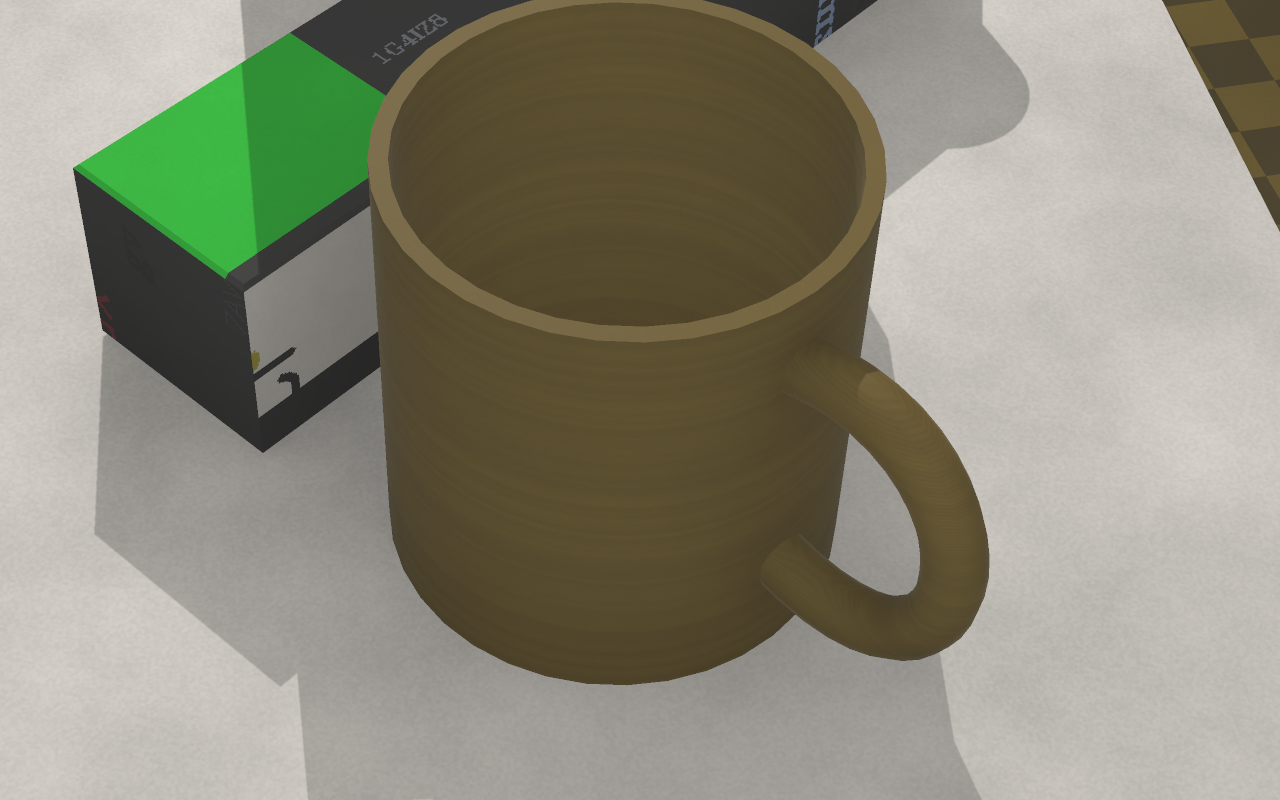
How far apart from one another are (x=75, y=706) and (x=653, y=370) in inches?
4.58

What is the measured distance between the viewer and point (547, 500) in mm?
367

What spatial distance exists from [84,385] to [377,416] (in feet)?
0.172

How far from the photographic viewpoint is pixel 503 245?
42.0cm

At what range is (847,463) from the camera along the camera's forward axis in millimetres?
433

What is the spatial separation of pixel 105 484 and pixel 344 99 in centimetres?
7.8

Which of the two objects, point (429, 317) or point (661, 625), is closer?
point (429, 317)

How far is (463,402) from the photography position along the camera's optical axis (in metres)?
0.361

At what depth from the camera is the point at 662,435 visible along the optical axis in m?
0.355

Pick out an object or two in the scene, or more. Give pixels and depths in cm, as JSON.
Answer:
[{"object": "mug", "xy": [647, 435], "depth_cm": 35.5}]

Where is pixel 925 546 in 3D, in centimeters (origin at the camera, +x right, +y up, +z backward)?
(4.1, -2.1, -35.1)

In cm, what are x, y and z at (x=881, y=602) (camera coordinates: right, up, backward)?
(3.7, -3.1, -37.6)

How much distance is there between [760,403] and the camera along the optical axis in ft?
1.174

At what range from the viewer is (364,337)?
0.434 m

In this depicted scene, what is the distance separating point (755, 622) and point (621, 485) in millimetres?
49

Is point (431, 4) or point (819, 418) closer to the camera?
point (819, 418)

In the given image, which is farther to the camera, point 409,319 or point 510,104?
point 510,104

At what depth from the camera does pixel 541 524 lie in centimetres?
37.2
